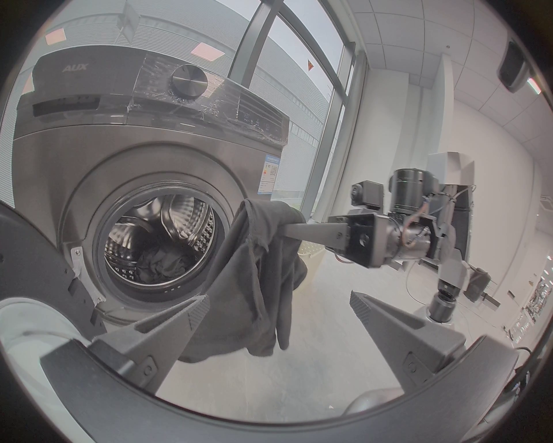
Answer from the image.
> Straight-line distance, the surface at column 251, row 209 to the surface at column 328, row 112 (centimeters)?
The distance is about 225cm.
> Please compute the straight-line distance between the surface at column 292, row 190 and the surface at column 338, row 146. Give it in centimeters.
My estimate is 99cm.
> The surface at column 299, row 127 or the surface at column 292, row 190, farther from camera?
That's the surface at column 292, row 190.
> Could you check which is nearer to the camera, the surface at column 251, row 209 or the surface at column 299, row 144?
The surface at column 251, row 209 is the nearer one.
